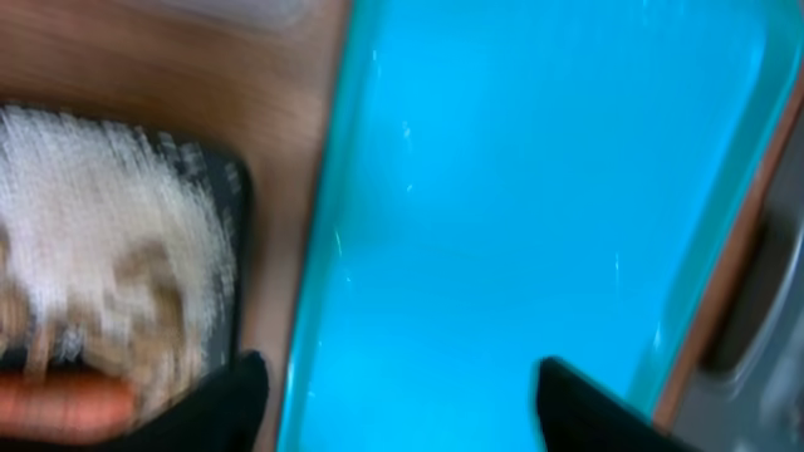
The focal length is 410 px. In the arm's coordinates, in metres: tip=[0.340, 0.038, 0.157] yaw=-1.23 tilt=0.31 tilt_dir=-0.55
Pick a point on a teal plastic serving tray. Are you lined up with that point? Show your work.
Teal plastic serving tray: at (550, 129)
Where the gripper would land: (338, 214)
Error right in the picture ≈ 0.138 m
Error up in the picture ≈ 0.050 m
Picture right, in the arm's axes = (cos(yaw), sin(yaw)) = (cos(-1.23), sin(-1.23)) = (0.334, -0.942)
Picture up, in the arm's axes = (-sin(yaw), cos(yaw)) = (0.942, 0.334)
Move = error right × picture right + error up × picture up = 0.138 × (0.334, -0.942) + 0.050 × (0.942, 0.334) = (0.093, -0.113) m
Goal = tip + move = (0.340, 0.038) + (0.093, -0.113) = (0.433, -0.075) m
Distance to move = √(0.093² + (-0.113)²) = 0.146 m
Lined up (within 0.02 m)? 0.146 ≥ 0.02, so no
